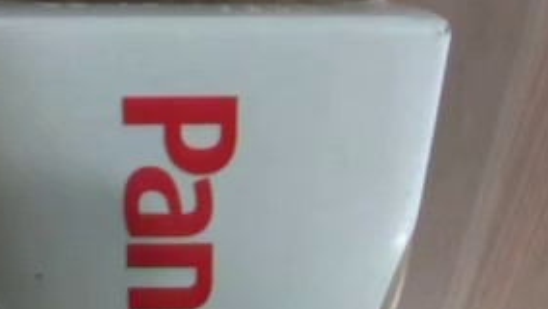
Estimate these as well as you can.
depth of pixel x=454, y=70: 175 mm
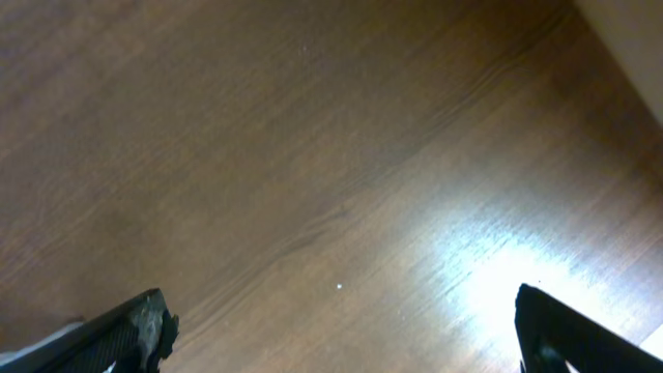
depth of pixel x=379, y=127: 383 mm
